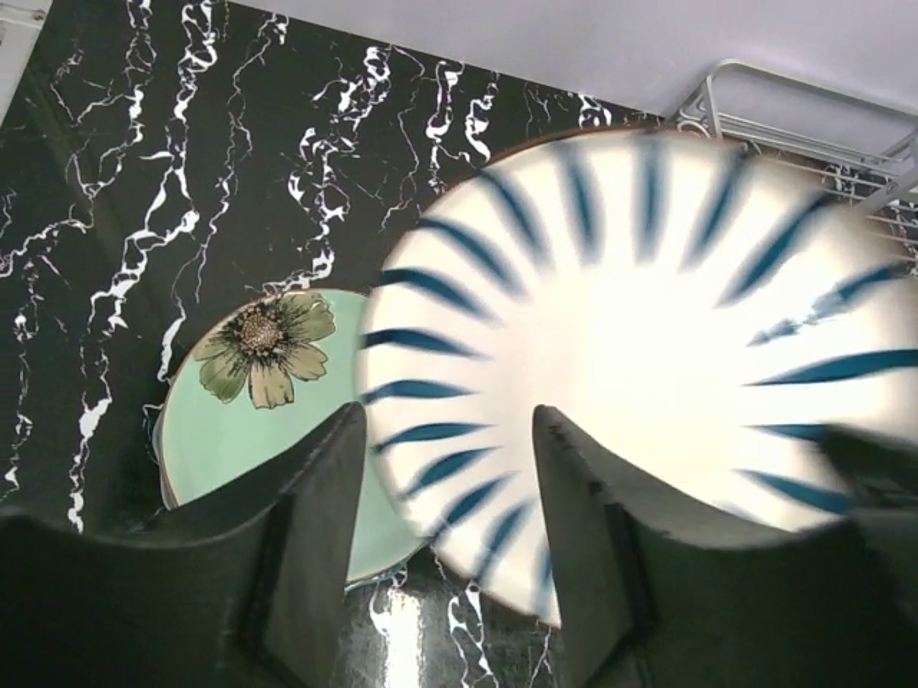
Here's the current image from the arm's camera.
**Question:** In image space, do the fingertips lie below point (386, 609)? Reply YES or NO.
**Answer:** NO.

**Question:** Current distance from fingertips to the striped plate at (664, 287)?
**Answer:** 9.7 centimeters.

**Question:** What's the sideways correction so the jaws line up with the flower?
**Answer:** 13.5 centimeters left.

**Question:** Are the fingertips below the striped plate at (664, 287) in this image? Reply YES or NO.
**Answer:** YES.

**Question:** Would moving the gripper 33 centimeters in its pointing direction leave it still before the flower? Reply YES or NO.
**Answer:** NO.

